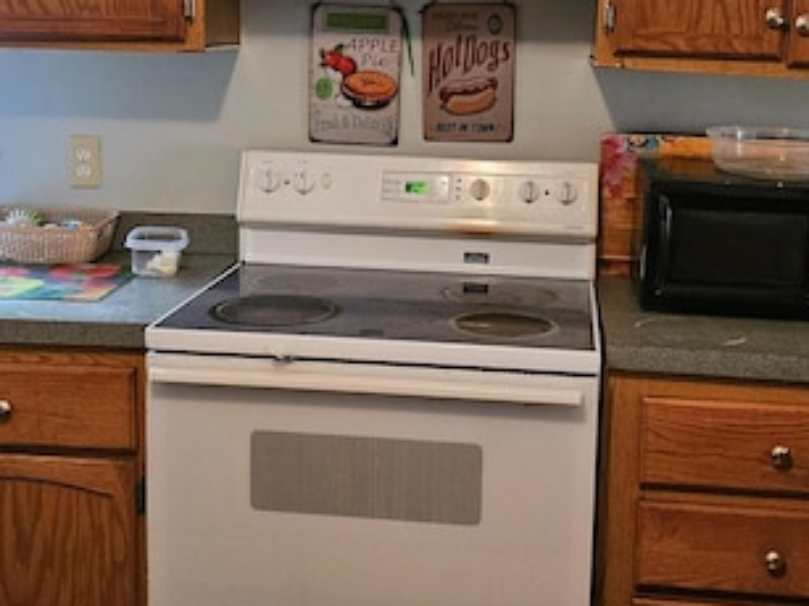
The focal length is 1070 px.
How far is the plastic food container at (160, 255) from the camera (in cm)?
232.0
